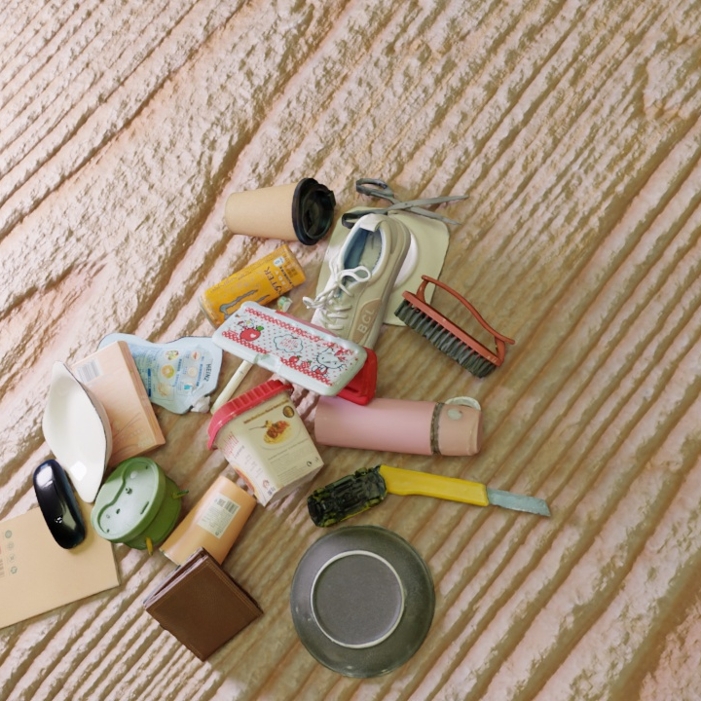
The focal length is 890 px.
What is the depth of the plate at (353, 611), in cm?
106.5
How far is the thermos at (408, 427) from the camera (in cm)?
110.2
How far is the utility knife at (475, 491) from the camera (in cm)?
107.0
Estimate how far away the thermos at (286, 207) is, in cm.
124.9
